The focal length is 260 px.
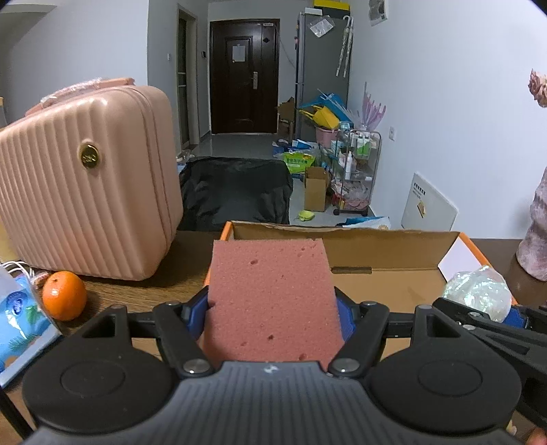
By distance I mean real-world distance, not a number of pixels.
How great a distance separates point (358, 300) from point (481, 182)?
0.830 meters

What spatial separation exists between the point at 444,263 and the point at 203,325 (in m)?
0.354

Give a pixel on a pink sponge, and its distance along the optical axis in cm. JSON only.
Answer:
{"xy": [272, 298], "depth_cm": 12.4}

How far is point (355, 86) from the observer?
213.9 centimetres

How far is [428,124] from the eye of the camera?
3.427ft

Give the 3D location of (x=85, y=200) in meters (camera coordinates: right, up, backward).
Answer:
(-0.200, 0.031, -0.220)

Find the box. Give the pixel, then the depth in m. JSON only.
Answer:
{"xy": [386, 274], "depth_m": 0.328}

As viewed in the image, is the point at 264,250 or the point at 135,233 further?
the point at 135,233

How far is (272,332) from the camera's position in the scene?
0.111 m

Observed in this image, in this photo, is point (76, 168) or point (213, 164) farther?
point (213, 164)

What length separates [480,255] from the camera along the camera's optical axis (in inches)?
9.79

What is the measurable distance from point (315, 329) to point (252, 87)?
14.864 ft

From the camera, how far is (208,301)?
0.122 meters

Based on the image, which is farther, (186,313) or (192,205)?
(192,205)

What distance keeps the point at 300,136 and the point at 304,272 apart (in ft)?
9.142

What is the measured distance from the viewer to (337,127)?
6.423 feet

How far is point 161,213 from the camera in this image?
0.289 meters

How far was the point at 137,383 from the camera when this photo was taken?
0.155 ft

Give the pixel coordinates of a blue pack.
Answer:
(21, 315)

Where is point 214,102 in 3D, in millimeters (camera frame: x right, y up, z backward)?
(-1007, 2215, -4026)
